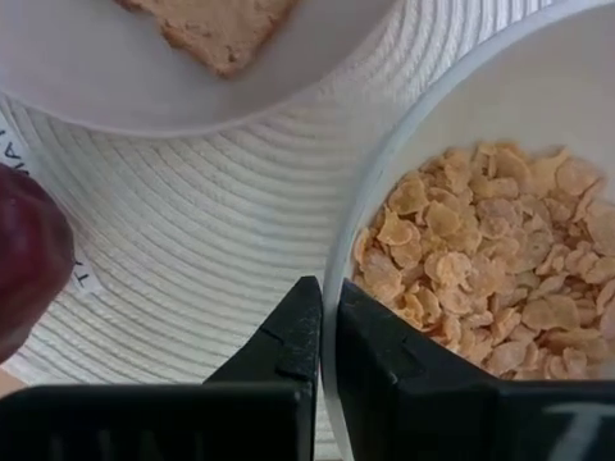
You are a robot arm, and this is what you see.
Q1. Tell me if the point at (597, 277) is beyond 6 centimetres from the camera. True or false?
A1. True.

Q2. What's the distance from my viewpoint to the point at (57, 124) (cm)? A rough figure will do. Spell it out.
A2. Fifteen centimetres.

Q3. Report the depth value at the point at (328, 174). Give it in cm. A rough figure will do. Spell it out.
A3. Sixteen centimetres.

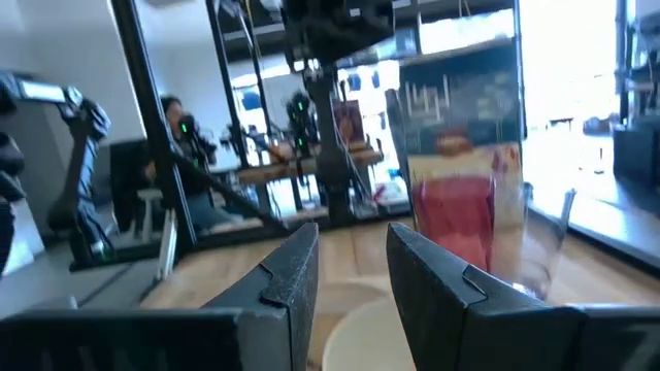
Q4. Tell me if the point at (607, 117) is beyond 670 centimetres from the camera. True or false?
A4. False.

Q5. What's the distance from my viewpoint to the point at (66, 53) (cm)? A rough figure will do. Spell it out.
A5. Three hundred twenty-six centimetres.

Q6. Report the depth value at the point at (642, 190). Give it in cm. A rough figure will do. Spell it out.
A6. Two hundred eighty-three centimetres.

